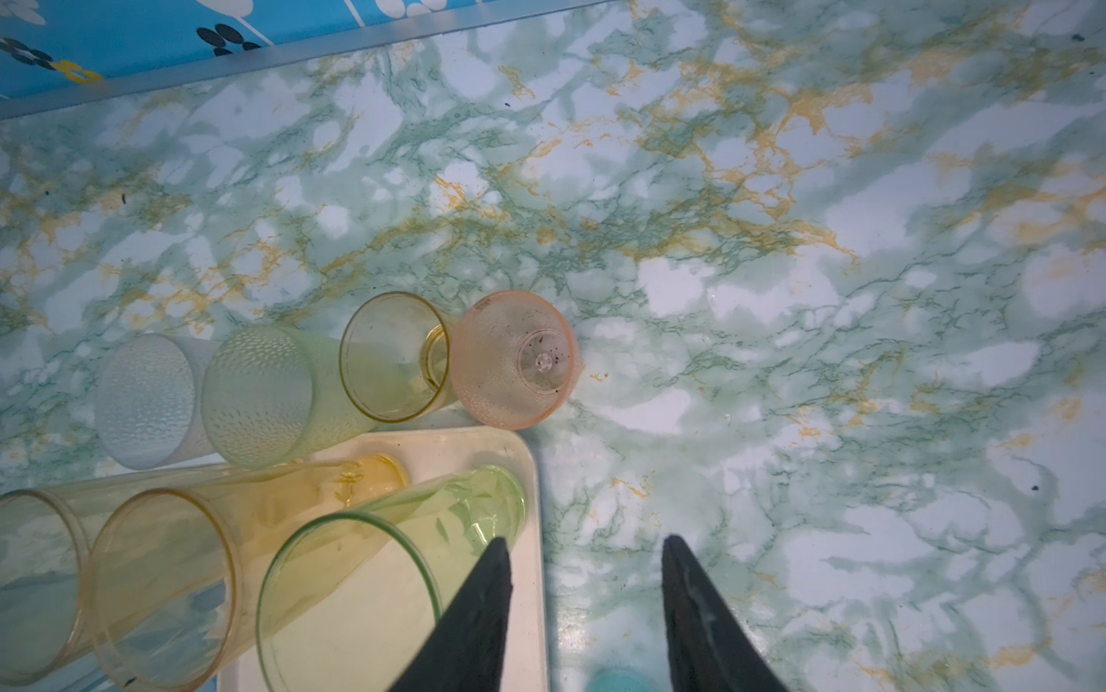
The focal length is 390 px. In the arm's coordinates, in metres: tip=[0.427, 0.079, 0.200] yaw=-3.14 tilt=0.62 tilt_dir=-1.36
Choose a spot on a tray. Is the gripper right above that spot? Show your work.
Tray: at (435, 452)
Going straight down, the gripper lands at: (613, 451)
Gap right in the picture ≈ -0.138 m
Gap up in the picture ≈ -0.006 m
Picture right, in the arm's axes = (cos(yaw), sin(yaw)) = (cos(-3.14), sin(-3.14)) = (-1.000, -0.002)
Picture up, in the arm's axes = (-sin(yaw), cos(yaw)) = (0.002, -1.000)
Move = gap right × picture right + gap up × picture up = -0.138 × (-1.000, -0.002) + (-0.006) × (0.002, -1.000) = (0.138, 0.006) m
Goal = tip + move = (0.427, 0.079) + (0.138, 0.006) = (0.565, 0.085) m
Distance to move = √(0.138² + 0.006²) = 0.138 m
Lined up (within 0.02 m)? 0.138 ≥ 0.02, so no
